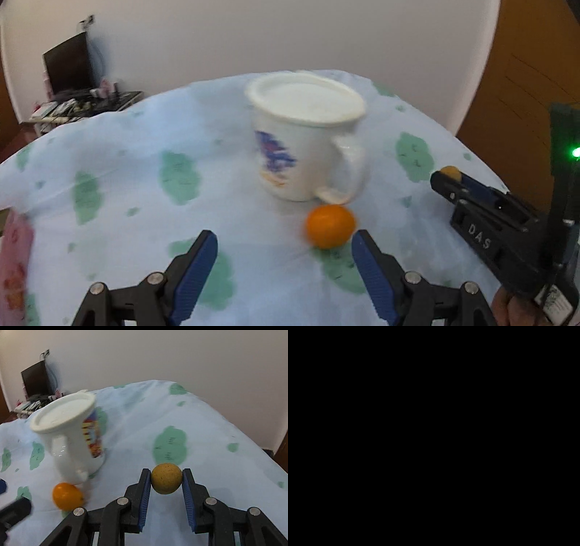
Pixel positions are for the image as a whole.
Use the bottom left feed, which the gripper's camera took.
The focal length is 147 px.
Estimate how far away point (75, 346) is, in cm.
102.8
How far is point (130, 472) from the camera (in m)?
0.188
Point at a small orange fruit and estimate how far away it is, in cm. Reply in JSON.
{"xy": [68, 496], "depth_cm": 13.5}
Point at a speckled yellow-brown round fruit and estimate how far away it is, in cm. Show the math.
Location: (166, 478)
Opposite edges: (166, 462), (166, 494)
Size in the image = 494 - 462 = 32 px
Physical size ≈ 2.6 cm
Distance = focal length * physical size / size in the image = 147 * 2.6 / 32 = 11.9 cm
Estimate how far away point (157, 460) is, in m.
0.183
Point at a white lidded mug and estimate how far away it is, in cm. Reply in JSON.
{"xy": [75, 438], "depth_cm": 15.2}
